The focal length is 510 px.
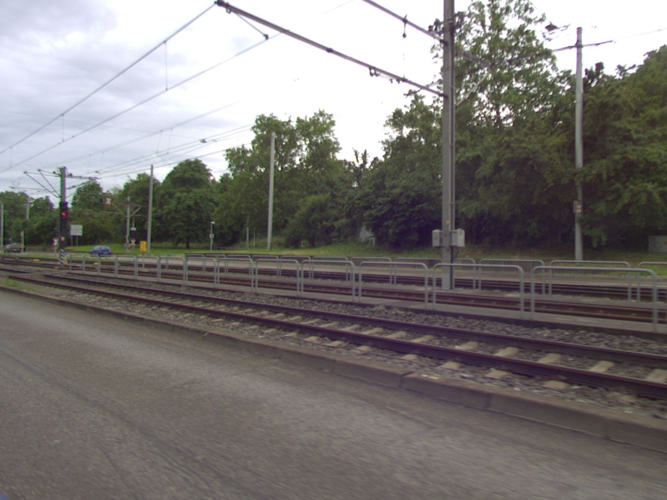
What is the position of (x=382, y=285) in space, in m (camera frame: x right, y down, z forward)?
(1.51, 1.05, 15.40)

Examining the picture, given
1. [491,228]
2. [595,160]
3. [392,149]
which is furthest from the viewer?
[392,149]

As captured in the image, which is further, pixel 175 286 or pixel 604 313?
pixel 175 286

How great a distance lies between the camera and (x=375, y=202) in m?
34.6

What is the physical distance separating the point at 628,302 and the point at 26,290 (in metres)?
15.4

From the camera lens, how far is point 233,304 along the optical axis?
12.8 metres

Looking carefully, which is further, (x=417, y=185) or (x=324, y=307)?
(x=417, y=185)

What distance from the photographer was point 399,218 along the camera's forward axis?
108ft

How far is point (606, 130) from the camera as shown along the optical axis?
23113 mm

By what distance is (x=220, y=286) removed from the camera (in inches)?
632

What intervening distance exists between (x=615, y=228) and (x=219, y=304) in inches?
891

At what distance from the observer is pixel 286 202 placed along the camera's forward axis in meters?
55.0

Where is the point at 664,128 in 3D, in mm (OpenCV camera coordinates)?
(16549, -5906, 23799)

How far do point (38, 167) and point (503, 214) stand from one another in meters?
36.4

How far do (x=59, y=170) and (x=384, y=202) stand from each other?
28437 mm

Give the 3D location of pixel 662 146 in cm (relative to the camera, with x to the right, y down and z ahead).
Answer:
(1564, -480, 2268)

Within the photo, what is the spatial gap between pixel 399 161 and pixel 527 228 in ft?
71.5

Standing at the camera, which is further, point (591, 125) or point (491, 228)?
point (491, 228)

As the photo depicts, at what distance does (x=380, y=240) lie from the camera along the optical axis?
38801 millimetres

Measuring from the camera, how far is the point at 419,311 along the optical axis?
32.8 feet

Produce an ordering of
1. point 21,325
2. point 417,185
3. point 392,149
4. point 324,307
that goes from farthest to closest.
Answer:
1. point 392,149
2. point 417,185
3. point 324,307
4. point 21,325

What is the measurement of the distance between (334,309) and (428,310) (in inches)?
76.8

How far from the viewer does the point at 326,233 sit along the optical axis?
5063 cm
